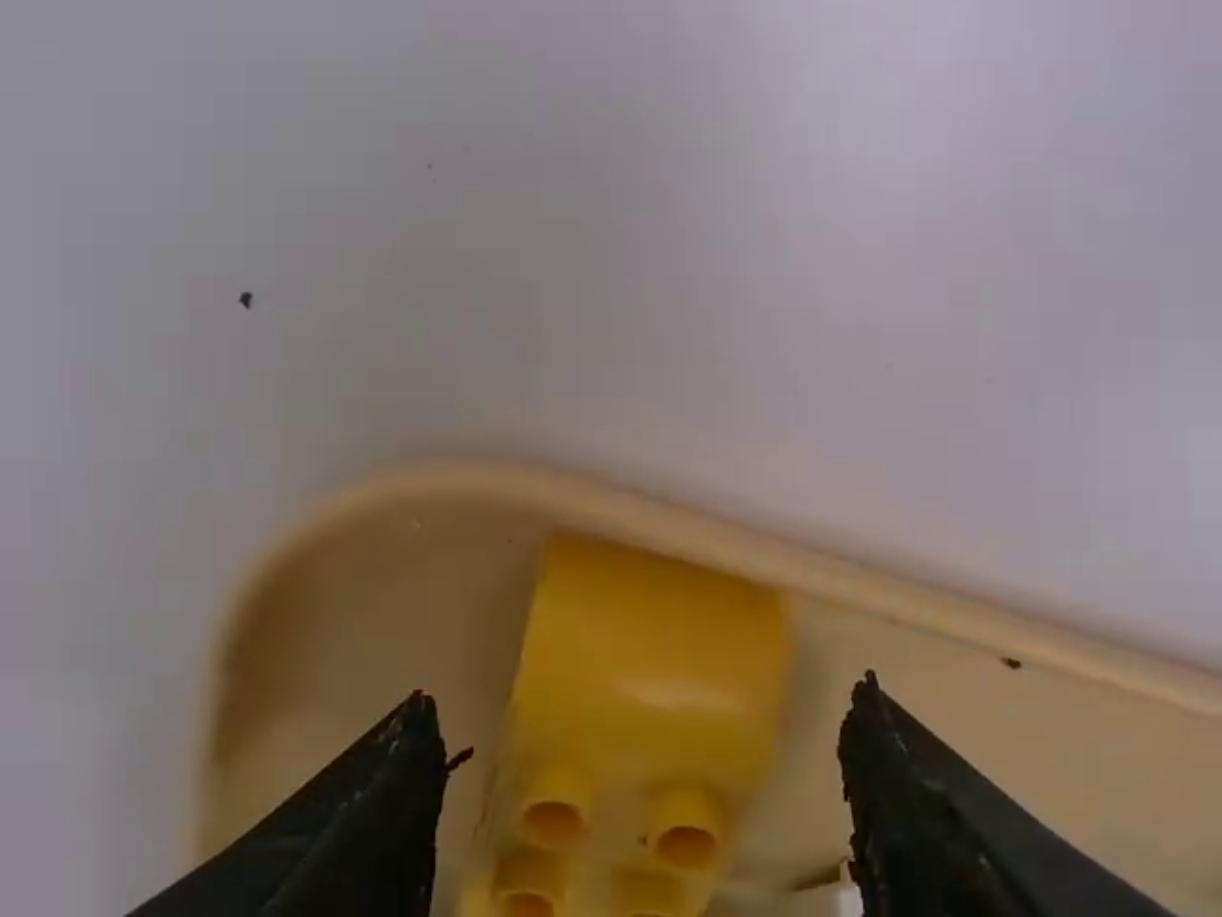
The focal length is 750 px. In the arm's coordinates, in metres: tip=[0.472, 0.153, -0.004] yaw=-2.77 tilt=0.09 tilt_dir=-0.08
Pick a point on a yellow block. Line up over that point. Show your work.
Yellow block: pixel (653, 660)
Spot straight below the gripper: (631, 736)
Error right in the picture ≈ 0.002 m
Error up in the picture ≈ 0.017 m
Picture right, in the arm's axes = (cos(yaw), sin(yaw)) = (cos(-2.77), sin(-2.77)) = (-0.932, -0.363)
Picture up, in the arm's axes = (-sin(yaw), cos(yaw)) = (0.363, -0.932)
Move = error right × picture right + error up × picture up = 0.002 × (-0.932, -0.363) + 0.017 × (0.363, -0.932) = (0.004, -0.017) m
Goal = tip + move = (0.472, 0.153) + (0.004, -0.017) = (0.476, 0.136) m
Distance to move = √(0.004² + (-0.017)²) = 0.017 m
Already lined up (within 0.02 m)? 0.017 < 0.02, so yes
